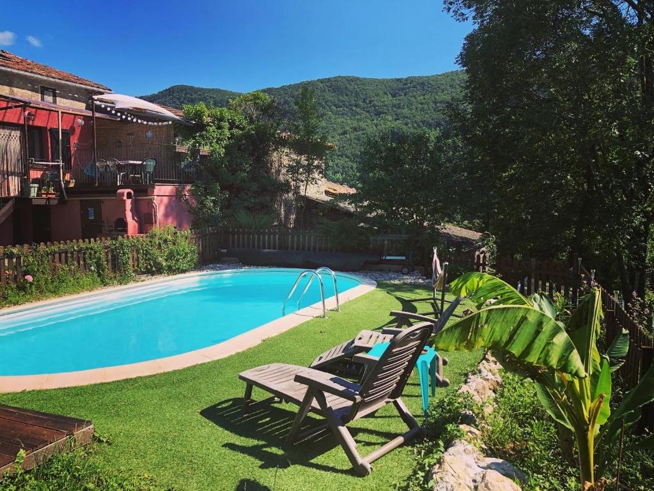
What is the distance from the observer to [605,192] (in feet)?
44.8

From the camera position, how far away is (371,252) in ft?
56.8

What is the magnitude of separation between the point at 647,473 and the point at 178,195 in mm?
18301

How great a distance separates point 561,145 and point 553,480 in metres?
12.8

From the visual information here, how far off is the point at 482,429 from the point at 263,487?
2.06 metres

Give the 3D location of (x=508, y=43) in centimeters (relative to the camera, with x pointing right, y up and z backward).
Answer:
(535, 597, -1347)

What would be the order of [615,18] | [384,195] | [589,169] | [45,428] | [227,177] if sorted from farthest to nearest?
[227,177]
[384,195]
[589,169]
[615,18]
[45,428]

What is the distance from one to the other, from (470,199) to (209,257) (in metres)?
10.2

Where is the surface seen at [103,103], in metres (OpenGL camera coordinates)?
(-8.65, 5.47, -17.66)

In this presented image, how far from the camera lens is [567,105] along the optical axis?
13.0m

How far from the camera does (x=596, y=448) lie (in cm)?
362

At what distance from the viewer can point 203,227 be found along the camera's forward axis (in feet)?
64.4

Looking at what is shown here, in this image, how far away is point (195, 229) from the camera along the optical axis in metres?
18.0

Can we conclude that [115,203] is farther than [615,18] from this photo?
Yes

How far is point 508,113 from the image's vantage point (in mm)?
14805

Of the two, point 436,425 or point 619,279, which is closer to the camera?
point 436,425

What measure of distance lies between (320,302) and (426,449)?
6908 mm

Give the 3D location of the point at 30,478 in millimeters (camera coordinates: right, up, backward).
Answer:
(-2284, -1795, -3518)

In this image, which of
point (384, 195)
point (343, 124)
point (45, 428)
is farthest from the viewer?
point (343, 124)

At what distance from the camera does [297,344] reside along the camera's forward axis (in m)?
7.41

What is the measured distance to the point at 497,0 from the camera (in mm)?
14227

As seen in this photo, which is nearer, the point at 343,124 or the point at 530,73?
the point at 530,73

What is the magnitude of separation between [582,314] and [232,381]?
4.12 m
